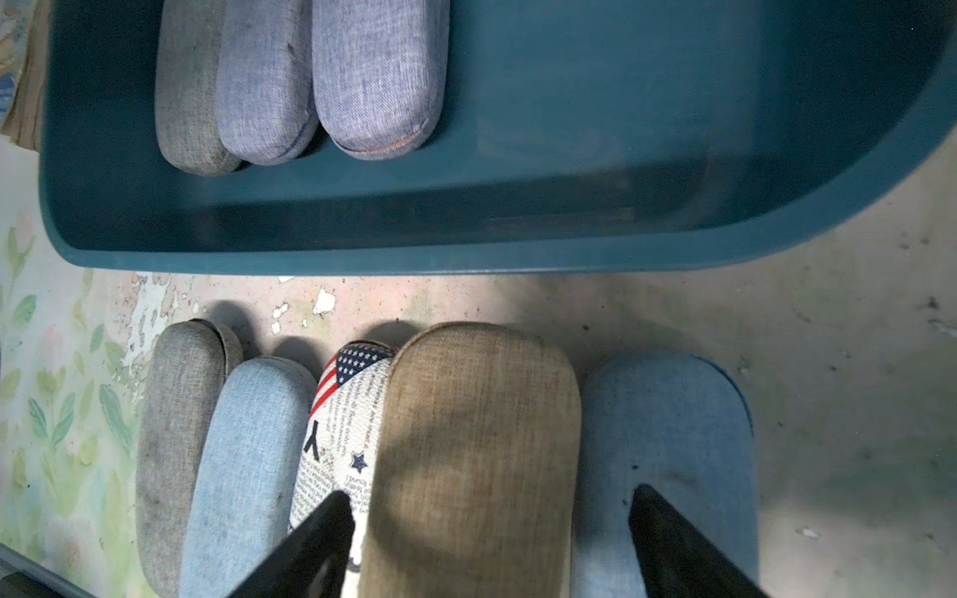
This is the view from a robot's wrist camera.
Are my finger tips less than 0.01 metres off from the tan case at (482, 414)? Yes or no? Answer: no
